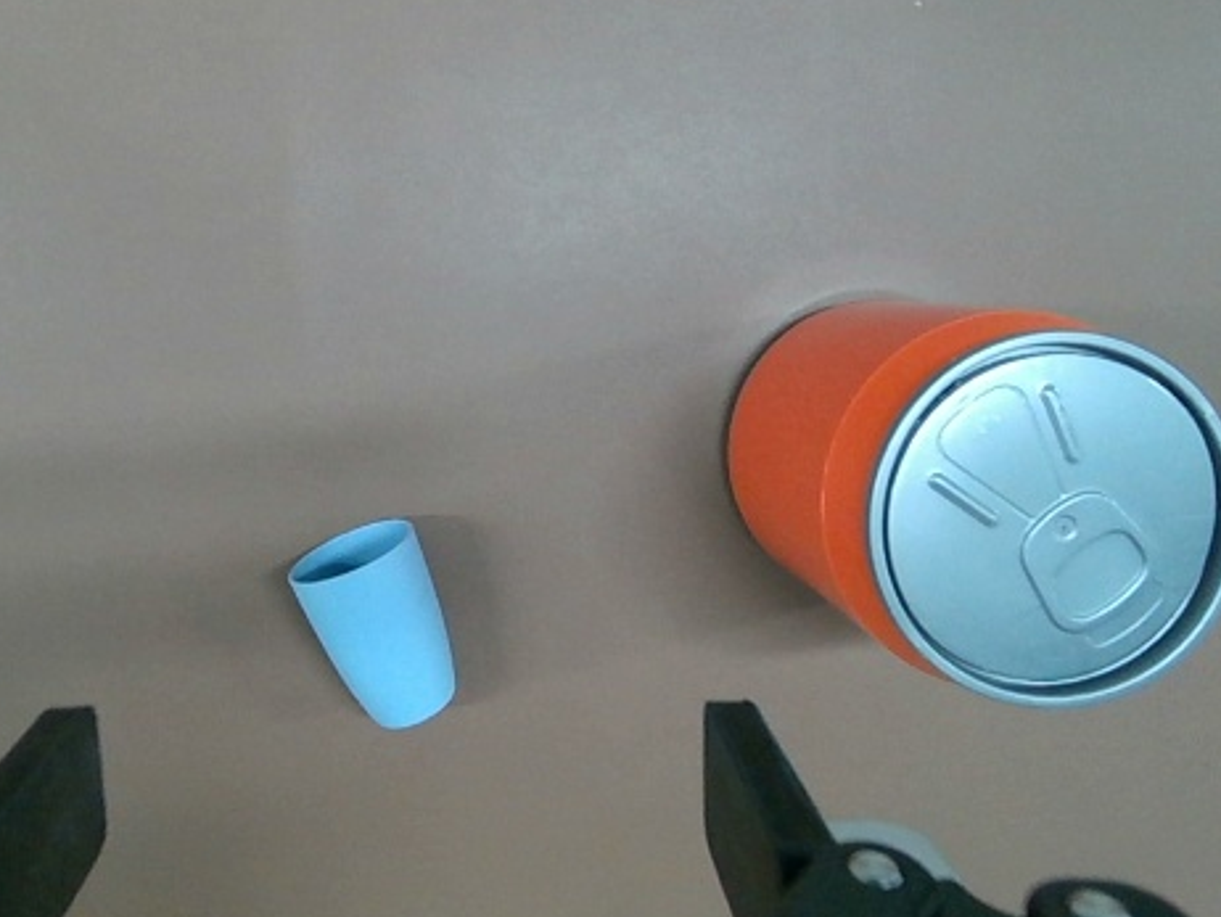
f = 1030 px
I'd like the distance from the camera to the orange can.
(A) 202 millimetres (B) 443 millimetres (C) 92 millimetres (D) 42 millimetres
(B) 443 millimetres
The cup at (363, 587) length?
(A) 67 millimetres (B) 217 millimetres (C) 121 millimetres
(C) 121 millimetres
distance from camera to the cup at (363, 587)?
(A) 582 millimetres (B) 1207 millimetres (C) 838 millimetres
(A) 582 millimetres
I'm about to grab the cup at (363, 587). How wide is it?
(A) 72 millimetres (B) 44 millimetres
(A) 72 millimetres
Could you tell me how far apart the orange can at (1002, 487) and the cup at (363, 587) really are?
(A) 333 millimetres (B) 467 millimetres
(A) 333 millimetres
